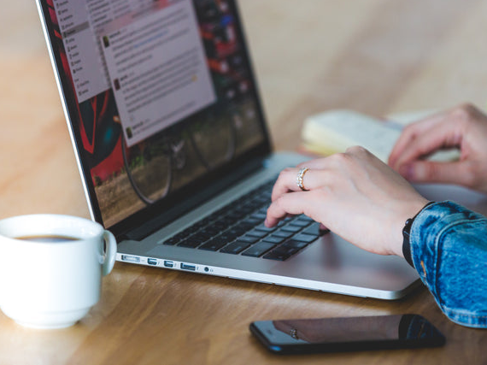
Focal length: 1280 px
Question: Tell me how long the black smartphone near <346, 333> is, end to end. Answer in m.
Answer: I'd say 0.131 m.

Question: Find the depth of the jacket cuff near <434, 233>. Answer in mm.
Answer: It's 950 mm away.

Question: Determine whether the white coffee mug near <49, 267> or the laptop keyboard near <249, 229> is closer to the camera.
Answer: The white coffee mug is nearer the lens.

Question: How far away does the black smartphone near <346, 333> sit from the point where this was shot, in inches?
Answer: Looks like 36.1 in.

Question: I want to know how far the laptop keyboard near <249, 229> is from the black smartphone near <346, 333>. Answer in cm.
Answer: That's roughly 18.3 cm.

